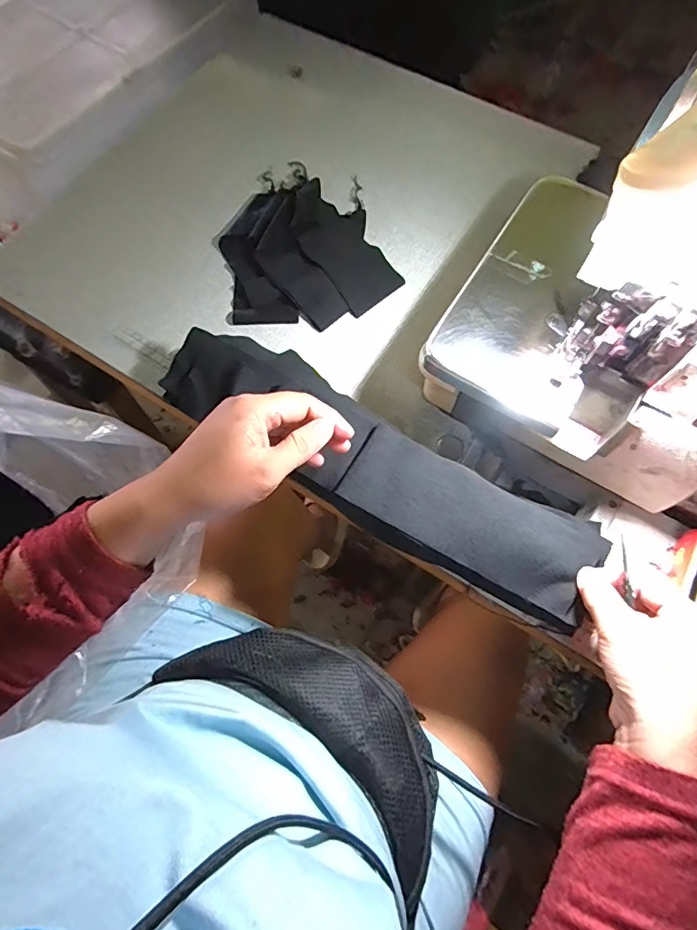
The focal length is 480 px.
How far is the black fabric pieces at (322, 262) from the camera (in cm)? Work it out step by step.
Endpoints: (233, 279), (404, 279)
Physical span ≈ 17.6 cm
Apparent span = 404 - 233 = 171 px
Distance from the camera = focal length · physical span / apparent span = 480 · 17.6 / 171 = 49.4 cm
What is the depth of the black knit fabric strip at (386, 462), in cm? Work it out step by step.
Endpoints: (172, 357), (576, 590)
Physical span ≈ 37.6 cm
Apparent span = √((576 - 172)² + (590 - 357)²) = 466 px
Distance from the camera = focal length · physical span / apparent span = 480 · 37.6 / 466 = 38.7 cm
